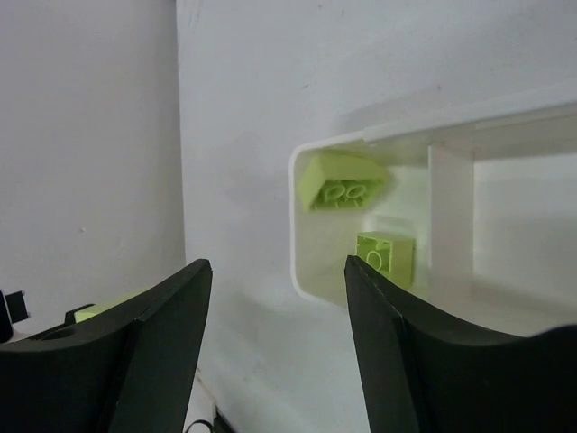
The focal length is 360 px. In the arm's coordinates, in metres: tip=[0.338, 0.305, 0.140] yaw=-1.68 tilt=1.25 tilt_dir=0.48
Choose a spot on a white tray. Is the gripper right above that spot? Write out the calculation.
White tray: at (483, 191)
Spot straight below the gripper: (446, 253)
Gap right in the picture ≈ 0.026 m
Gap up in the picture ≈ 0.034 m
Picture right, in the arm's axes = (cos(yaw), sin(yaw)) = (cos(-1.68), sin(-1.68)) = (-0.109, -0.994)
Picture up, in the arm's axes = (-sin(yaw), cos(yaw)) = (0.994, -0.109)
Move = gap right × picture right + gap up × picture up = 0.026 × (-0.109, -0.994) + 0.034 × (0.994, -0.109) = (0.031, -0.030) m
New position = tip + move = (0.338, 0.305) + (0.031, -0.030) = (0.369, 0.275) m
Distance to move = √(0.031² + (-0.030)²) = 0.043 m
Lined up (within 0.02 m)? 0.043 ≥ 0.02, so no
